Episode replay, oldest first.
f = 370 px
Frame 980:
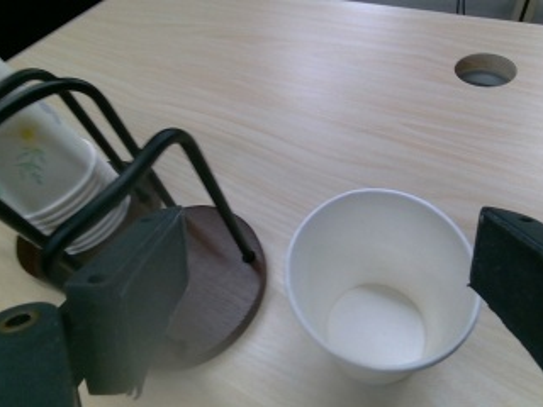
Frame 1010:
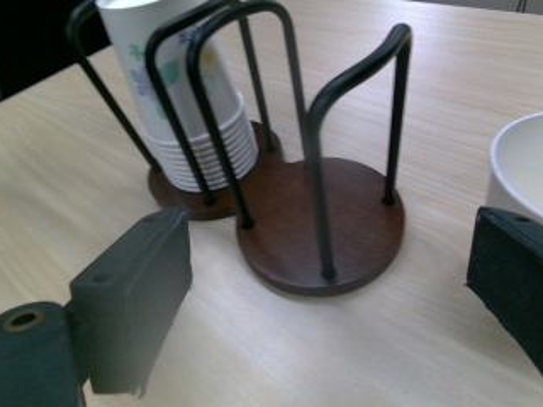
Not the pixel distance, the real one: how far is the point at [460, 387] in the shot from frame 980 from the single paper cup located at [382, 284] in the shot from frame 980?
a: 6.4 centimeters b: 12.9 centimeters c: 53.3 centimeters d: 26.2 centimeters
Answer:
a
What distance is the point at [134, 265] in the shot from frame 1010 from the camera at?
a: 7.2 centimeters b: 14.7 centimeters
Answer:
a
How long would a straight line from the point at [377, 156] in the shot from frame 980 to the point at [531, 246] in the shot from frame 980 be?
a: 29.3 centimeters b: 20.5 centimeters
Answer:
b
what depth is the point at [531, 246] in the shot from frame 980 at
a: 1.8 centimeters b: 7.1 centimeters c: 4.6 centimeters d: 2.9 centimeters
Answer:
b
